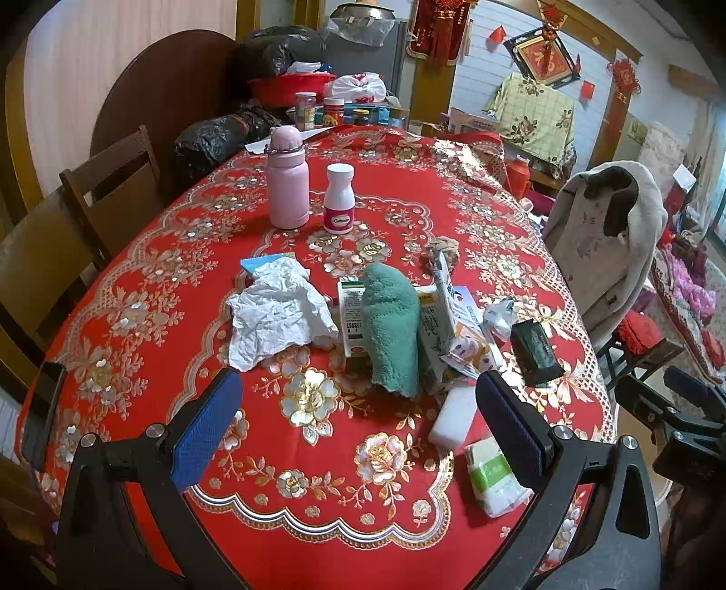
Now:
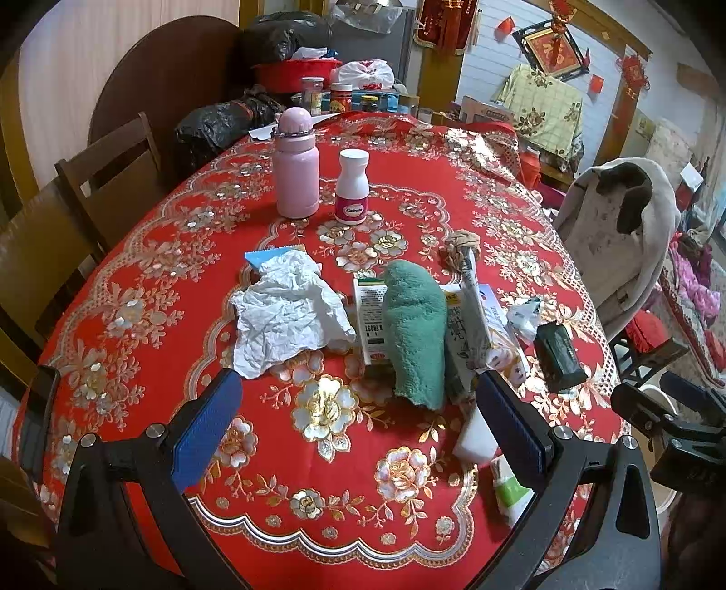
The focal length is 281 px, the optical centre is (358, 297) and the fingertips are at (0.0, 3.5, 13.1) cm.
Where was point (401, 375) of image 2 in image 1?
[377, 364]
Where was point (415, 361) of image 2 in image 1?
[388, 352]
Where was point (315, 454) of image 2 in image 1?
[300, 438]
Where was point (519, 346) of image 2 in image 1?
[493, 342]
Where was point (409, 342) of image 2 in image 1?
[383, 334]
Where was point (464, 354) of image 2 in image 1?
[437, 347]
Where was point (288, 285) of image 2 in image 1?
[278, 287]
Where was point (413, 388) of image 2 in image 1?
[387, 376]
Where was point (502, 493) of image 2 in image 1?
[476, 478]
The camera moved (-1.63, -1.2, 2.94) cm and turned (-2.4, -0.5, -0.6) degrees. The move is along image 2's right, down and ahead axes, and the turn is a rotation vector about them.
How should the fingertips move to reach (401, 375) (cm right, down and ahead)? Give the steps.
Same point in image 1: (377, 364)
Lens distortion: small
Corrected for the turn = (377, 364) rotated by (2.4, 0.5, 0.6) degrees = (379, 352)
Disparity in y = 352 − 375 = -23 px
Pixels from centre = 352 − 297 = 55 px
Depth = (focal length × move down − pixels from centre × move ahead) ÷ disparity = (281 × (-1.2) − 55 × 2.94) ÷ (-23) = (-337.2 − 161.7) ÷ (-23) = -498.9 ÷ (-23) = 21.7 cm
Right of the camera ≈ 3.4 cm
Down from the camera ≈ 6.2 cm
From the fingertips = (right, down, depth) − fingertips = (3.4, 6.2, 21.7) − (0.0, 3.5, 13.1) = (3.4, 2.7, 8.6) cm
Would closing now pinch that exact spot? no
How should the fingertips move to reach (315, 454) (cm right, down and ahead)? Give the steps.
Same point in image 1: (300, 438)
Lens distortion: too large to triangulate
Estimated depth ≈ 20.4 cm
Right of the camera ≈ -3.6 cm
Down from the camera ≈ 13.0 cm
From the fingertips = (right, down, depth) − fingertips = (-3.6, 13.0, 20.4) − (0.0, 3.5, 13.1) = (-3.6, 9.5, 7.3) cm
Would closing now pinch that exact spot? no
